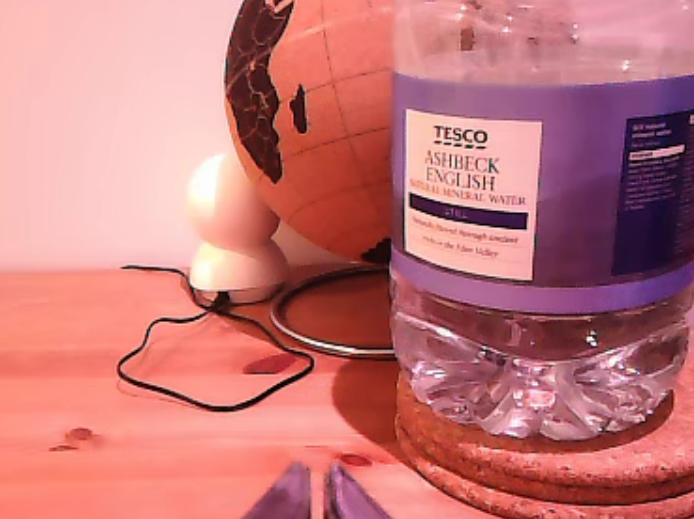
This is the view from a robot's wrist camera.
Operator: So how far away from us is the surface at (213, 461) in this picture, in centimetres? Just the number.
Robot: 48.3
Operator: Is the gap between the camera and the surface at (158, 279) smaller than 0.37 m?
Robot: No
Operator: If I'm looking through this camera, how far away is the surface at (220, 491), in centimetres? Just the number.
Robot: 45.4
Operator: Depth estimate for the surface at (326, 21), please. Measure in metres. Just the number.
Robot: 0.524
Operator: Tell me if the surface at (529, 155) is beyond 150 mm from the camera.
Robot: Yes
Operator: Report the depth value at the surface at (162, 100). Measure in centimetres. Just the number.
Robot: 74.1
